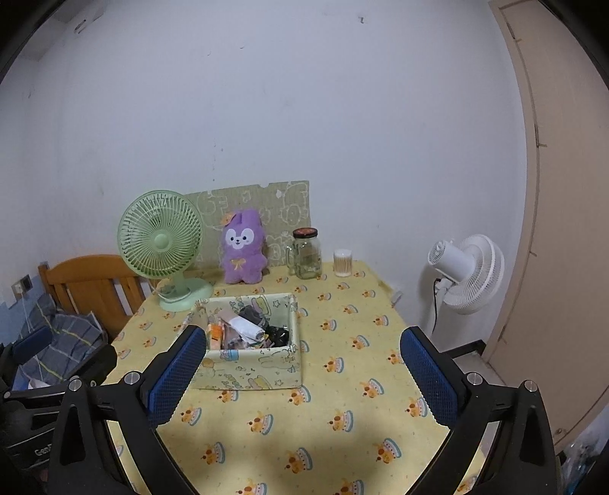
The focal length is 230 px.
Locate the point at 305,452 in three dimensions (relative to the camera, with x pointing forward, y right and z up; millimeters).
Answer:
(234, 4, -253)

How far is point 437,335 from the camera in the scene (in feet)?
3.379

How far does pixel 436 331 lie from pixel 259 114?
1211 mm

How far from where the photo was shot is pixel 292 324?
35.3cm

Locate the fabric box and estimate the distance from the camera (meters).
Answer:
[251,366], 0.311 meters

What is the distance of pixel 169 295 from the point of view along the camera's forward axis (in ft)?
1.946

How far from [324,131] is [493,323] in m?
1.401

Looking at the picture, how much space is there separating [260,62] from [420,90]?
550 mm

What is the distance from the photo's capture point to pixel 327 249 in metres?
0.795

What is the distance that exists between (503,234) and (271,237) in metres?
1.081

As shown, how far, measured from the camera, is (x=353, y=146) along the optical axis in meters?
0.671

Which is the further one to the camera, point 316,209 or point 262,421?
point 316,209

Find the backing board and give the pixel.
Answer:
(267, 202)

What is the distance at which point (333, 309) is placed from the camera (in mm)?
546

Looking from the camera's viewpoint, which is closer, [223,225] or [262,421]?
[262,421]

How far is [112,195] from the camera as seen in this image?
0.643 metres

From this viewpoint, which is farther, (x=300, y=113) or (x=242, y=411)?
(x=300, y=113)

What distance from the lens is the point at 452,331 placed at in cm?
103.2

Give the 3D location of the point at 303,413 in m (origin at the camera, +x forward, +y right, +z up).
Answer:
(0.296, 0.002, -0.227)
